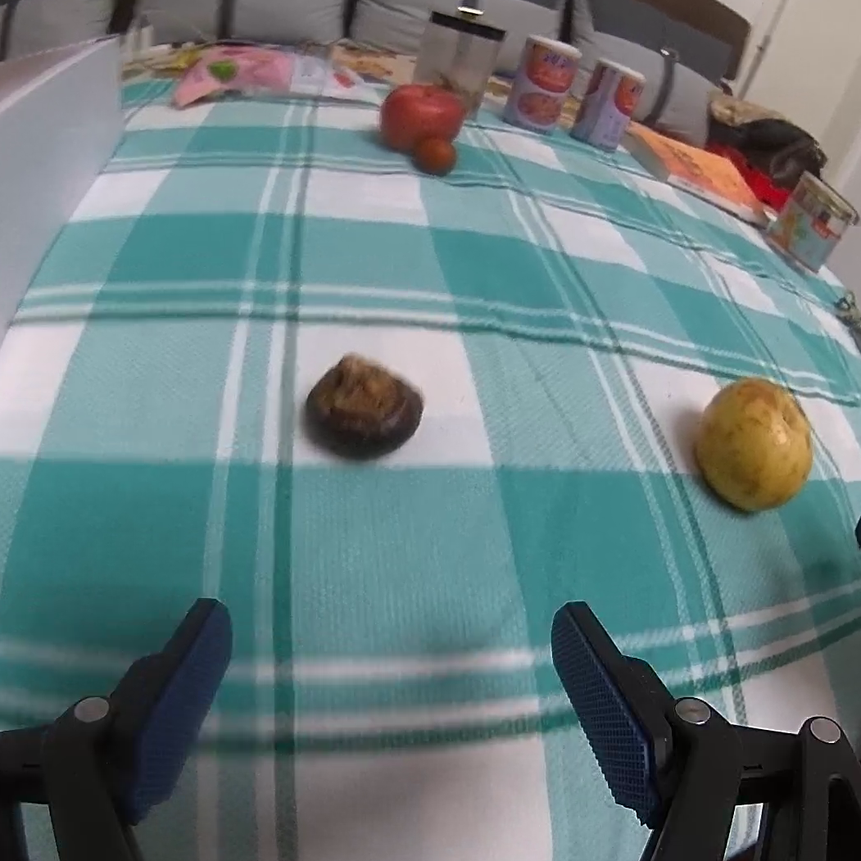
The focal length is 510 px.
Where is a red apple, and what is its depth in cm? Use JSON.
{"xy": [415, 113], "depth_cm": 31.8}
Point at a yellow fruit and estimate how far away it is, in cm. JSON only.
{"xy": [752, 442], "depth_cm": 17.8}
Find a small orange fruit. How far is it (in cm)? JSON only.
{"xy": [433, 154], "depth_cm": 32.3}
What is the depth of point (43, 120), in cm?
17.5
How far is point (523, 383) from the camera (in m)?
0.221
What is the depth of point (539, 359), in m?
0.233
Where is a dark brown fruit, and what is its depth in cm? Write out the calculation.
Position in the image: (360, 409)
Endpoints: (315, 384), (407, 439)
Size in pixels = √((407 - 315)² + (439 - 384)²) = 107 px
Actual size ≈ 3.8 cm
Distance = focal length · actual size / size in pixels = 510 · 3.8 / 107 = 18.1 cm
